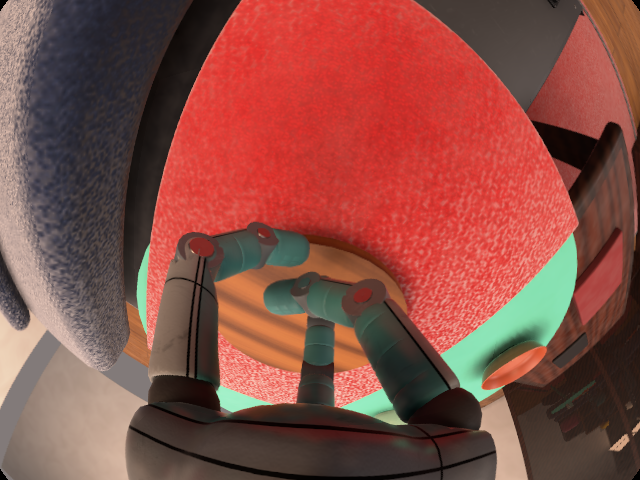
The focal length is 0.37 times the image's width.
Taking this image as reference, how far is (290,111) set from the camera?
128mm

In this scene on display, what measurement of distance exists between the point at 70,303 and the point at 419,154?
528mm

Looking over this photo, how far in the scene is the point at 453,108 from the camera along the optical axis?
0.12 metres

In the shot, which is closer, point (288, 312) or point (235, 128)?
point (288, 312)

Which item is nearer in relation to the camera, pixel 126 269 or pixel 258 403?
pixel 258 403

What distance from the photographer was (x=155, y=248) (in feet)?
0.62

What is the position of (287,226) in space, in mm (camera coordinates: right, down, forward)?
(-23, -10, 170)

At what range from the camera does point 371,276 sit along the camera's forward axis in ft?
0.56

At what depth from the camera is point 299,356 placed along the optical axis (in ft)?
0.78

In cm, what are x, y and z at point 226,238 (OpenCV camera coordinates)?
(-3.6, -0.1, 8.7)

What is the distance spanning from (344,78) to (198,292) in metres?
0.13

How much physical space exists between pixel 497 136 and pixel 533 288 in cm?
20.8

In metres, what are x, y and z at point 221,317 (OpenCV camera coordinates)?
(-0.096, 0.076, 0.210)

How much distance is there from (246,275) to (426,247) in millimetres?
143

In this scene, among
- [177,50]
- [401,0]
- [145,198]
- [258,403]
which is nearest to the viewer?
[401,0]

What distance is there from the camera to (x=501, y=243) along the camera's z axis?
16.6 centimetres

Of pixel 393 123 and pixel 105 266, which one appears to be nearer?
pixel 393 123

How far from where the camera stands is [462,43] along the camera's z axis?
9.3cm

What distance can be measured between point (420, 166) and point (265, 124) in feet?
0.34

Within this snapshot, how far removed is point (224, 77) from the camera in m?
0.12

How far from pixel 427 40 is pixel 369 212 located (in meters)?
0.12

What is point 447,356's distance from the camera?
0.894ft

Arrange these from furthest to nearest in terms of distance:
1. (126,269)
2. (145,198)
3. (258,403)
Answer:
(126,269), (145,198), (258,403)
